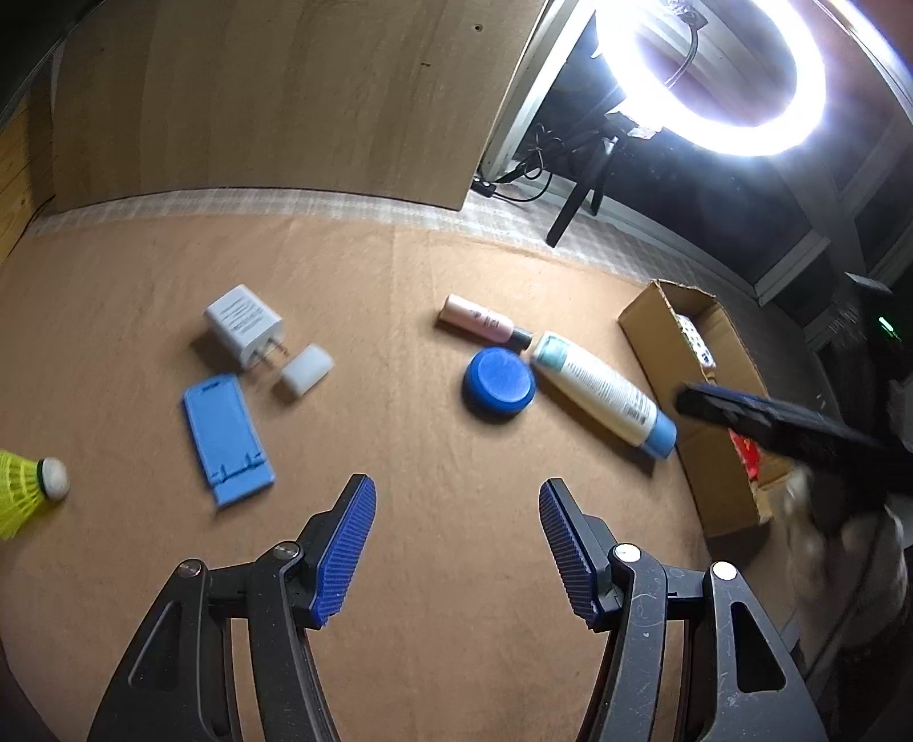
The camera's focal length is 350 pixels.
Operator: Measuring x from the photo's centre, increasing to the left, is the cardboard box located at column 730, row 503's horizontal error positive or negative?
Robot: negative
Operator: If the bottle located at column 594, row 384 were slid straight up to the top edge of the photo, would it still be in the left half?
Robot: no
